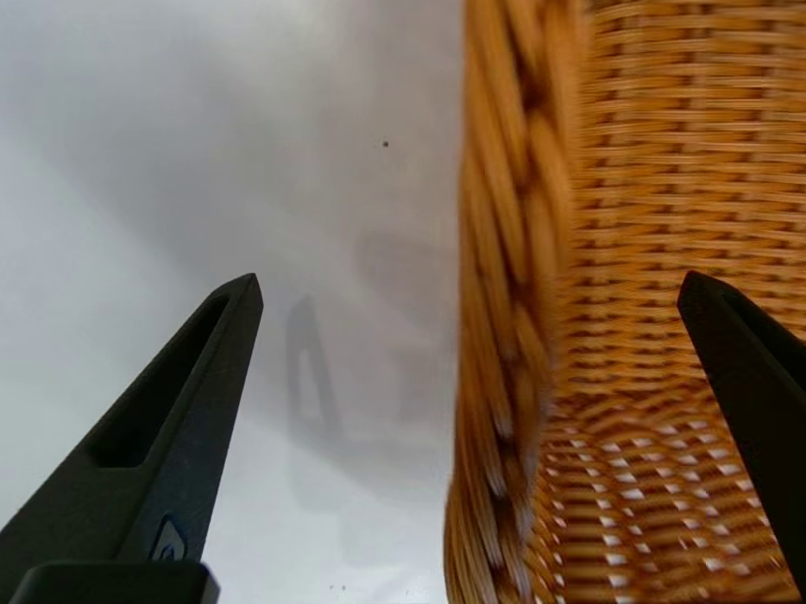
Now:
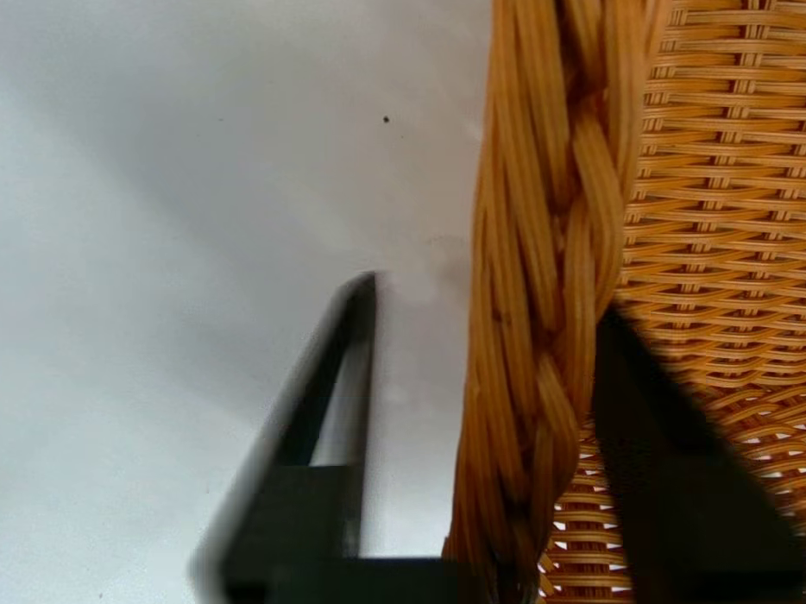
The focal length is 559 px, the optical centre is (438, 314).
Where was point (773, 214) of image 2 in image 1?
[735, 215]
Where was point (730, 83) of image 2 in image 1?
[688, 102]
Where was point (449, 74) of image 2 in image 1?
[438, 103]
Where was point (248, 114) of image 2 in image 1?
[265, 143]
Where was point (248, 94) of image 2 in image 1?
[265, 126]
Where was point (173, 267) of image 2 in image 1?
[199, 281]
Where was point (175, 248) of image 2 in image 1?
[201, 263]
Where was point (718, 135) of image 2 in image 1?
[681, 147]
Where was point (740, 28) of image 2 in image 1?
[692, 54]
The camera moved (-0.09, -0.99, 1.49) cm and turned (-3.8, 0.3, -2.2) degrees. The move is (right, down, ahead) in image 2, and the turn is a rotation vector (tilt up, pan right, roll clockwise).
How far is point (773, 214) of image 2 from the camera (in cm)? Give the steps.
In image 1: (735, 215)
Lens distortion: small
Corrected for the turn = (735, 215) rotated by (3.8, -0.3, 2.2) degrees = (740, 188)
Parallax in x = 740 − 773 = -33 px
Pixels from centre = 740 − 438 = 302 px
Depth = (focal length × move right − pixels from centre × move ahead) / parallax = (559 × (-0.09) − 302 × 1.49) / (-33) = (-50.31 − 449.98) / (-33) = -500.29 / (-33) = 15.2 cm
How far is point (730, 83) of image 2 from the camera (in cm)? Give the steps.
In image 1: (688, 102)
Lens distortion: small
Corrected for the turn = (688, 102) rotated by (3.8, -0.3, 2.2) degrees = (700, 69)
Parallax in x = 700 − 730 = -30 px
Pixels from centre = 700 − 438 = 262 px
Depth = (focal length × move right − pixels from centre × move ahead) / parallax = (559 × (-0.09) − 262 × 1.49) / (-30) = (-50.31 − 390.38) / (-30) = -440.69 / (-30) = 14.7 cm
